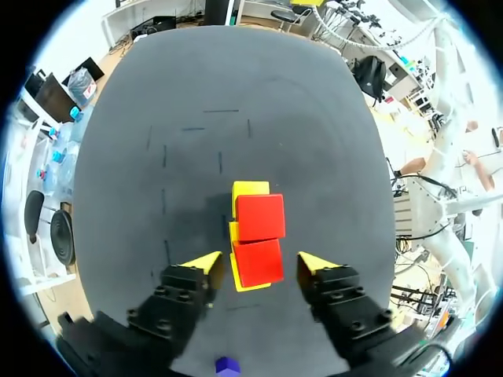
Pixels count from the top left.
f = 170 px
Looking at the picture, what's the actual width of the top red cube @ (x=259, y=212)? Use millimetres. About 32 mm, judging by the image.
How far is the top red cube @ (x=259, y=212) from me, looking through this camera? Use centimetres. The camera is 10.8 cm from the top red cube @ (x=259, y=212).
